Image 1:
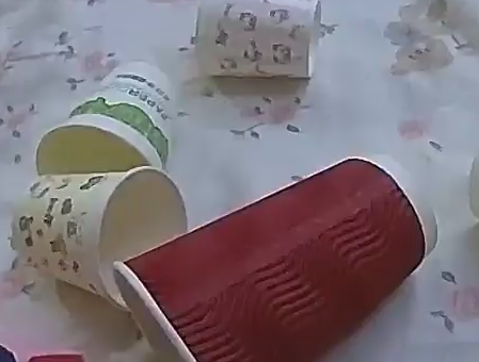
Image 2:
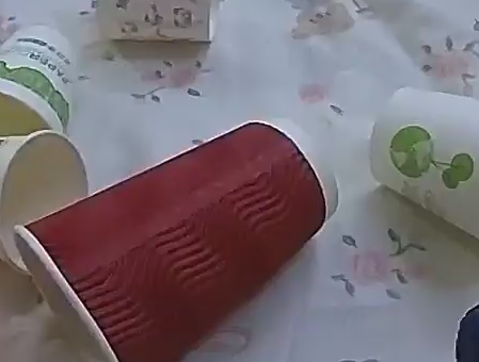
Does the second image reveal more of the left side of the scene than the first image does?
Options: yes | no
no
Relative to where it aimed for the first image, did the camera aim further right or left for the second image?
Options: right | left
right
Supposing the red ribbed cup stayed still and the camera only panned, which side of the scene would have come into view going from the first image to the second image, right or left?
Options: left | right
right
